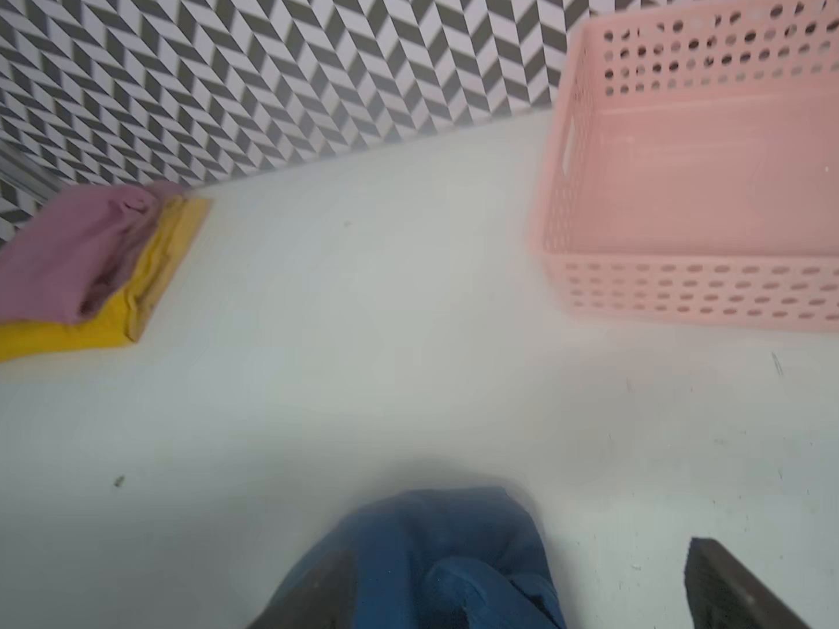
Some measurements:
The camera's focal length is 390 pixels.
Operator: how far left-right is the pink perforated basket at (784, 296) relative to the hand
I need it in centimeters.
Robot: 18.1 centimeters to the right or so.
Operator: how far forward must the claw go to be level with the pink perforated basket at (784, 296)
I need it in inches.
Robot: Approx. 6.3 inches.
